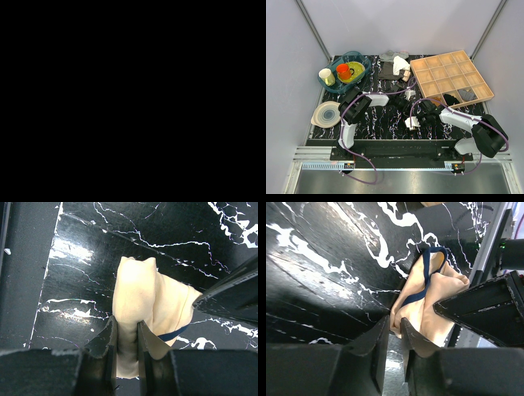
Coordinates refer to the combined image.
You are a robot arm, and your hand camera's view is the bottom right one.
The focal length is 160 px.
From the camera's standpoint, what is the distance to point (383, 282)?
5.61 inches

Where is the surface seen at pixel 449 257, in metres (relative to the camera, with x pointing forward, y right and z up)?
(0.217, 0.075, 0.059)

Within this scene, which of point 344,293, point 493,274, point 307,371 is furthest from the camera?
point 493,274

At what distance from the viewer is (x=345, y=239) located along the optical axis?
4.39 inches

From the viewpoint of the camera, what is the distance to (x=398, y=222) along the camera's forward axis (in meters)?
0.14

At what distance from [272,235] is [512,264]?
0.38m

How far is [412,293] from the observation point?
0.552 feet

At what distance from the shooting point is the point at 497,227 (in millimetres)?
330

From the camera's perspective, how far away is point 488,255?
0.32 m

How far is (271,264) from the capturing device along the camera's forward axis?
0.280 ft

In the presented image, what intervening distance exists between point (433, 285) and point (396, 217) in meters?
0.08

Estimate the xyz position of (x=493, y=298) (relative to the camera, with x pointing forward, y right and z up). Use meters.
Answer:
(0.143, 0.090, 0.002)

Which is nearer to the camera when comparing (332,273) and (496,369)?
(496,369)

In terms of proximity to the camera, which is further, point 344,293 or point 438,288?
point 438,288

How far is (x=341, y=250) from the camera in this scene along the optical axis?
0.363ft

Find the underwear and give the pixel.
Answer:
(427,303)

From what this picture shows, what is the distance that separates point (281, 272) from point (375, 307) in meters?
0.07

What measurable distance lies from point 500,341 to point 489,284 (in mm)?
53
